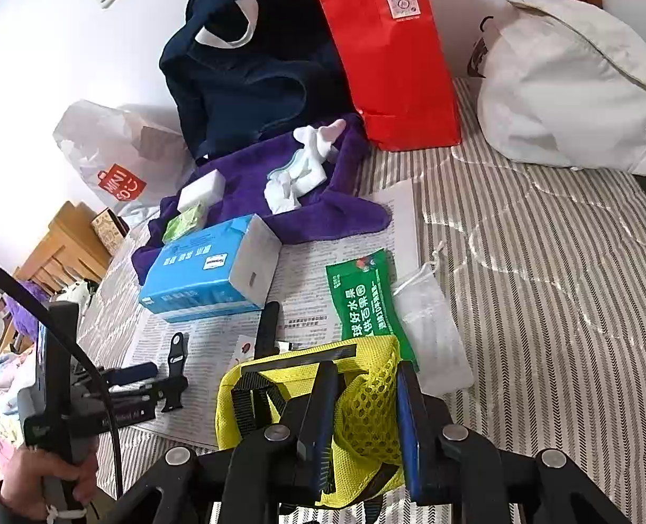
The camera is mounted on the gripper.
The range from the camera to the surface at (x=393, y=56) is 28 centimetres.
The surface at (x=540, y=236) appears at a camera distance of 23 centimetres.
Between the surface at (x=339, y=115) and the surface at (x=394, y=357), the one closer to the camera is the surface at (x=394, y=357).
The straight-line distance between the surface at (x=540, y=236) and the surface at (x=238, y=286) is 26 centimetres.
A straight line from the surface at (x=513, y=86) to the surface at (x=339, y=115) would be 26 centimetres long.
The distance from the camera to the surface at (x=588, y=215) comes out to 22 centimetres.
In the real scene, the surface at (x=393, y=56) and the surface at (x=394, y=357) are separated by 31 centimetres, point to point.
